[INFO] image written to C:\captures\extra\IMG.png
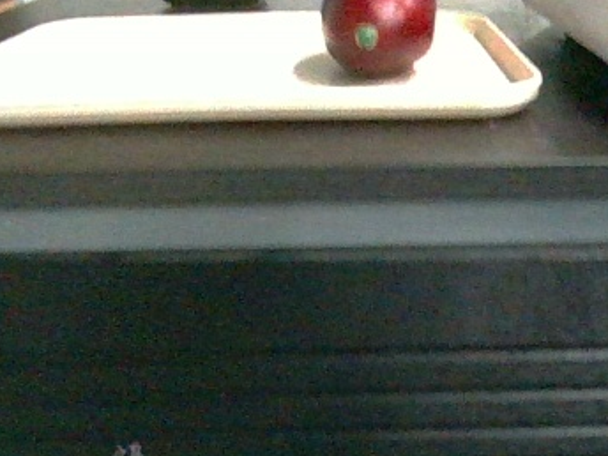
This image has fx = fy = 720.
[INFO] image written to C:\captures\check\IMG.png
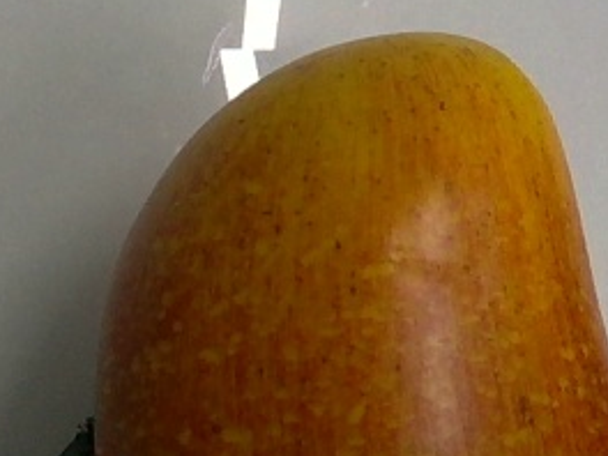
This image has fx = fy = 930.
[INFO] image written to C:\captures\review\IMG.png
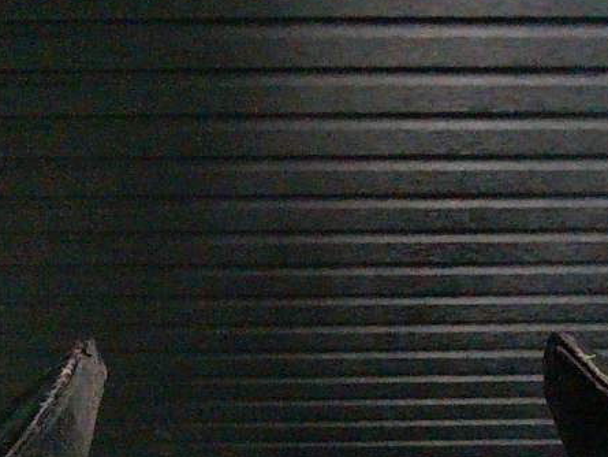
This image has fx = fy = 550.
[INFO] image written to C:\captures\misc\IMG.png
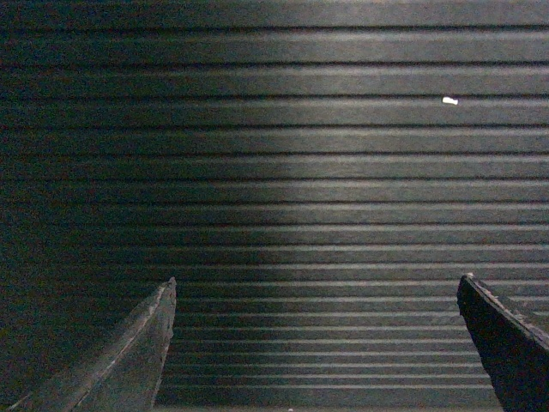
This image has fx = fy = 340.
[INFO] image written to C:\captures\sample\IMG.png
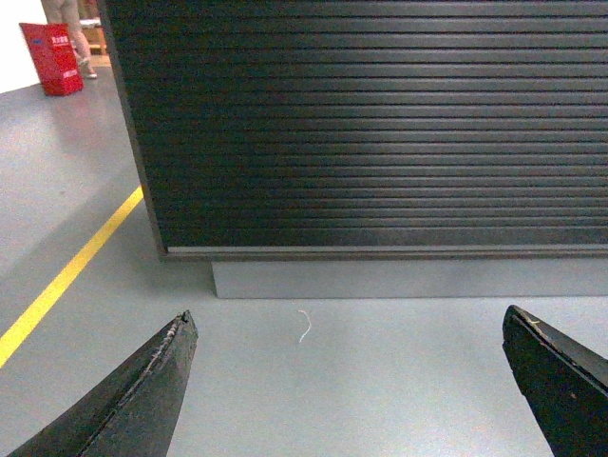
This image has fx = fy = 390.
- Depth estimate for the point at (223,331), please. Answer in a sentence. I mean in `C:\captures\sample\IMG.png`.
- The distance between the camera and the point at (223,331) comes out to 85.6 centimetres.
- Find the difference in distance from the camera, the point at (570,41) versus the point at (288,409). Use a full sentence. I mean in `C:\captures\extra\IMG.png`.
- Behind the point at (288,409), at a greater camera distance, sits the point at (570,41), by 15.0 centimetres.
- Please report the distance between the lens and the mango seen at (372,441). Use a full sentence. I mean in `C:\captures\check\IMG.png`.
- The mango seen at (372,441) lies at roughly 7.0 centimetres from the camera.
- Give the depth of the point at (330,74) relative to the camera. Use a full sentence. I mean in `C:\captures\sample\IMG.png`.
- From where the picture was taken, the point at (330,74) is about 64.6 centimetres away.
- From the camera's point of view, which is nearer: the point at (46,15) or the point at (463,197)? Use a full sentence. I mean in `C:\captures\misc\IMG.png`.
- The nearer to the camera, of the point at (46,15) and the point at (463,197), is the point at (46,15).
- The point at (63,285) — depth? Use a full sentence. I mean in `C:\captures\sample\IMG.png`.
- Relative to the camera, the point at (63,285) sits at a depth of 99.9 centimetres.
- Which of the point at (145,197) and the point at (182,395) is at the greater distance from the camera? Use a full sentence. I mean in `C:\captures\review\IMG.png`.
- Between the point at (145,197) and the point at (182,395), the more distant from the lens is the point at (182,395).
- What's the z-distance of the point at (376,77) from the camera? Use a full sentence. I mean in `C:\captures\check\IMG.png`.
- Along the camera's viewing axis, the point at (376,77) is 8.6 centimetres out.
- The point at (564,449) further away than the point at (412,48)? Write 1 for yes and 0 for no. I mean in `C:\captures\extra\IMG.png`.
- 0
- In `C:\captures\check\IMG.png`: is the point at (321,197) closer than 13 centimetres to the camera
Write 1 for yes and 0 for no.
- 1
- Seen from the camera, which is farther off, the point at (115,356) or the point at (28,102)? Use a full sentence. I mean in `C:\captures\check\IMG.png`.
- For the point at (115,356) versus the point at (28,102), the deeper object is the point at (28,102).
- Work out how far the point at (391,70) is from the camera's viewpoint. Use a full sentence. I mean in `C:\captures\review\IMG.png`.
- The point at (391,70) has a depth from the camera of 27.0 centimetres.
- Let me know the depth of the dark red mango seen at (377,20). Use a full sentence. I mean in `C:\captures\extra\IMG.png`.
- Relative to the camera, the dark red mango seen at (377,20) sits at a depth of 36.6 centimetres.
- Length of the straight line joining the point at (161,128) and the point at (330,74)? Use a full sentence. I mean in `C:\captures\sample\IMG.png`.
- In the real scene, the point at (161,128) and the point at (330,74) are separated by 32.1 centimetres, point to point.
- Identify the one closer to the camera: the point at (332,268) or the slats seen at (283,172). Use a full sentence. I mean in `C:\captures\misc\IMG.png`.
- Comparing the point at (332,268) and the slats seen at (283,172), the smaller distance from the camera belongs to the slats seen at (283,172).
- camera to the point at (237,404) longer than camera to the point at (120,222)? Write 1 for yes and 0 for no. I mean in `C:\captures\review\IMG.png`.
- 1
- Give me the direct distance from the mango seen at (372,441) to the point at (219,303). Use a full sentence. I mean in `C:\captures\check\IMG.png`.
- Between the mango seen at (372,441) and the point at (219,303), the distance is 1.7 centimetres.
